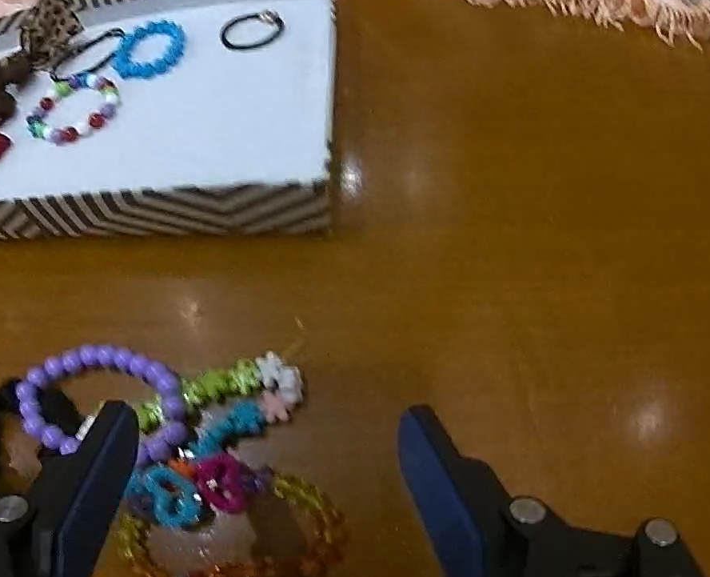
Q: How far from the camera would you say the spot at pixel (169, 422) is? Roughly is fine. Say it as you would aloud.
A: Seven inches.
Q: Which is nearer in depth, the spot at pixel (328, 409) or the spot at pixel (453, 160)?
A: The spot at pixel (328, 409).
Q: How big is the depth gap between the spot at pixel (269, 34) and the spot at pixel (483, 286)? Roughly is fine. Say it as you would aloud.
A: Four inches.
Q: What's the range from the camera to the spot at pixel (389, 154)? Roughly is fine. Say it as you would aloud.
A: Ten inches.
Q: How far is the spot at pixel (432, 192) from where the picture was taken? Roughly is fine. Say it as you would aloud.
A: Nine inches.
